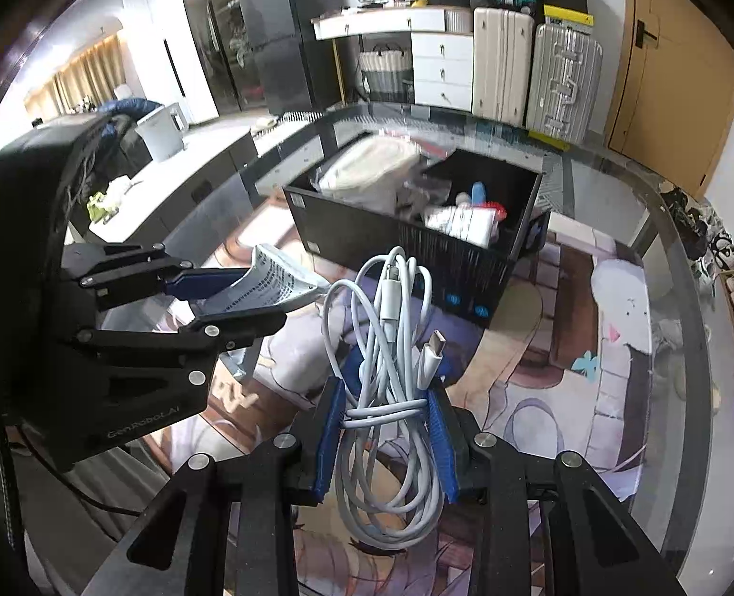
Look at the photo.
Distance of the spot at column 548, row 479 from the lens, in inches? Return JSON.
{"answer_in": 2.2}

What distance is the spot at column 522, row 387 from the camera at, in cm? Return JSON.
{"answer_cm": 17.2}

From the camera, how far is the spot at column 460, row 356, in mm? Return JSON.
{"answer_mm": 192}

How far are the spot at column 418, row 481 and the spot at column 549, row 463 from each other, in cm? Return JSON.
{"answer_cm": 6.2}

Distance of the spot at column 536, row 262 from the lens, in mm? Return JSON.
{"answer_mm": 232}

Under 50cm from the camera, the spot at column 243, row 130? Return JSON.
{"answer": false}

